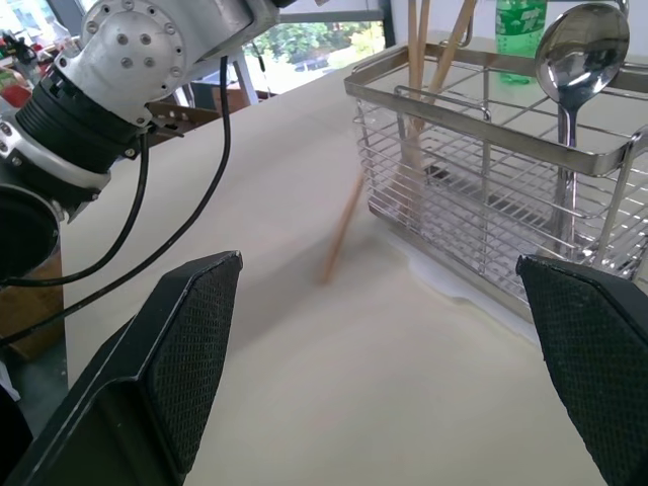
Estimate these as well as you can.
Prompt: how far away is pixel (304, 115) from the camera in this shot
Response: 62.8 cm

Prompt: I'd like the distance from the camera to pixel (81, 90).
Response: 22.0 cm

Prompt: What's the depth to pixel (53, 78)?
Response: 22.1 cm

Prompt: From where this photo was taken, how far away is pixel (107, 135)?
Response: 23.8 cm

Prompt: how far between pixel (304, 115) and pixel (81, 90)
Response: 43.8 cm

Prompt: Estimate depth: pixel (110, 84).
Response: 22.1 cm

